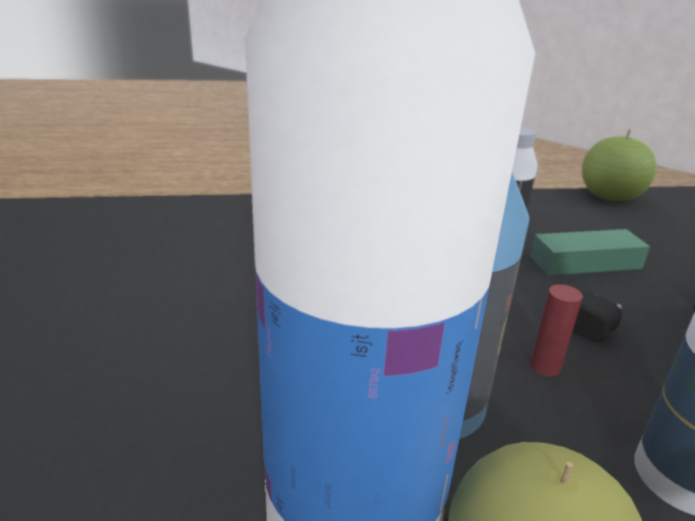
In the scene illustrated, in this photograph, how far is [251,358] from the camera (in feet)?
1.302

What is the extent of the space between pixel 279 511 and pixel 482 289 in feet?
0.445

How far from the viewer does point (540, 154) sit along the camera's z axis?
10.531 ft

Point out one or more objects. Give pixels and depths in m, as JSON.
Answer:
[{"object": "cylinder", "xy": [555, 329], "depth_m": 0.375}]

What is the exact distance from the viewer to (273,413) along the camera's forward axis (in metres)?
0.218

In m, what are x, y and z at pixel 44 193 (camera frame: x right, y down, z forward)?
(-1.327, -0.295, 2.465)

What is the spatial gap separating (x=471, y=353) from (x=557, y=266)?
13.46 inches

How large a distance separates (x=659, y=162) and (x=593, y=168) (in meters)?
2.904

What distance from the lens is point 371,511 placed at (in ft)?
0.718

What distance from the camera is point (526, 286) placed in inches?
19.53

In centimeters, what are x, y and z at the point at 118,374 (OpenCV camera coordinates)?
(-15.3, 7.6, 37.6)

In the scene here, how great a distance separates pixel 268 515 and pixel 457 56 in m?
0.223

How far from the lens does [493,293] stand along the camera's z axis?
29.0 cm

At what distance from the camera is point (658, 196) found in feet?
2.277

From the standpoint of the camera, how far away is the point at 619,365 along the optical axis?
16.04 inches

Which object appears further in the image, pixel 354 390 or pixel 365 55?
pixel 354 390

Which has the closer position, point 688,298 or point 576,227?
point 688,298

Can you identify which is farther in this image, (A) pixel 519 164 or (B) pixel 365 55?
(A) pixel 519 164
